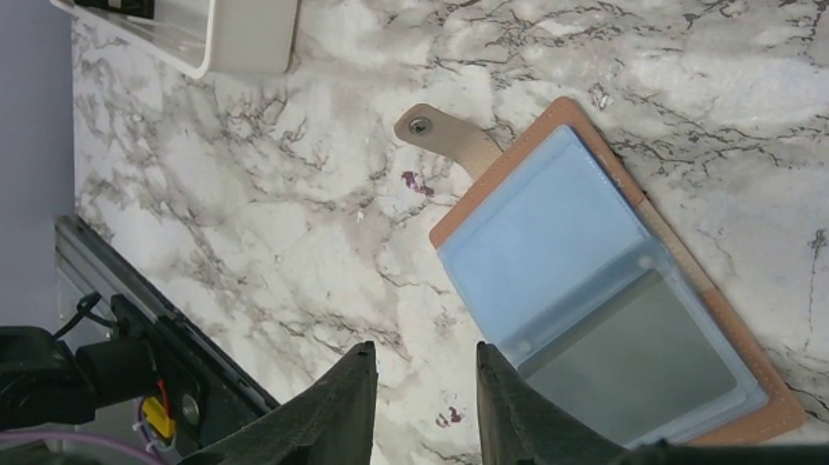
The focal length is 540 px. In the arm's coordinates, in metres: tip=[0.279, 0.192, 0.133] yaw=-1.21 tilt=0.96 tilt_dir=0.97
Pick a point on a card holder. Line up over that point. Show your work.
Card holder: pixel (567, 313)
Where the gripper would land: (594, 300)
Gap right in the picture ≈ -0.013 m
Gap up in the picture ≈ -0.007 m
Picture right, in the arm's axes = (cos(yaw), sin(yaw)) = (cos(-1.21), sin(-1.21)) = (0.353, -0.936)
Picture up, in the arm's axes = (-sin(yaw), cos(yaw)) = (0.936, 0.353)
Move = gap right × picture right + gap up × picture up = -0.013 × (0.353, -0.936) + (-0.007) × (0.936, 0.353) = (-0.011, 0.010) m
Goal = tip + move = (0.279, 0.192) + (-0.011, 0.010) = (0.268, 0.202) m
Length of the move = √((-0.011)² + 0.010²) = 0.015 m
Lined up already (within 0.02 m)? 0.015 < 0.02, so yes
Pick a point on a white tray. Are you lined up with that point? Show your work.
White tray: pixel (225, 14)
Where the gripper would land: (594, 300)
Gap right in the picture ≈ -0.200 m
Gap up in the picture ≈ 0.152 m
Picture right, in the arm's axes = (cos(yaw), sin(yaw)) = (cos(-1.21), sin(-1.21)) = (0.353, -0.936)
Picture up, in the arm's axes = (-sin(yaw), cos(yaw)) = (0.936, 0.353)
Move = gap right × picture right + gap up × picture up = -0.200 × (0.353, -0.936) + 0.152 × (0.936, 0.353) = (0.072, 0.241) m
Goal = tip + move = (0.279, 0.192) + (0.072, 0.241) = (0.351, 0.433) m
Length of the move = √(0.072² + 0.241²) = 0.252 m
Lined up (within 0.02 m)? 0.252 ≥ 0.02, so no
